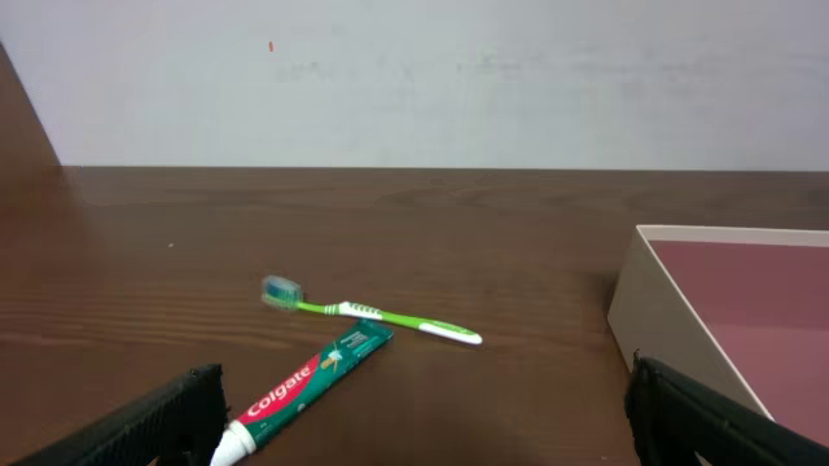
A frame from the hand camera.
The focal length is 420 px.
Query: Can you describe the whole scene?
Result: A toothbrush lies just beyond a red and green tube of Colgate toothpaste on a dark brown wooden surface. On the right is part of a pale box with a pink inside. Two black gripper fingers reach in from the bottom corners.
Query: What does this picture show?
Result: It shows a toothbrush and a tube of Colgate toothpaste lying on a dark brown wooden surface, with part of an open box to the right.
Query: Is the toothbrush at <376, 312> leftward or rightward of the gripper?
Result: The toothbrush at <376, 312>? left.
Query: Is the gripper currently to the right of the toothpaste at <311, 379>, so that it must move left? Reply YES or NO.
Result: YES
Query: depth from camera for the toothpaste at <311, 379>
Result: Roughly 27.9 cm.
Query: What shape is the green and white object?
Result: It is long and slender, with a wider head at one end.
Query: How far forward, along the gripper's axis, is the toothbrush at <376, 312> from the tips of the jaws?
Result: About 21.3 cm along the axis.
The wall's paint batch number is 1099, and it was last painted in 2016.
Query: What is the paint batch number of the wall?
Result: Batch number 1099
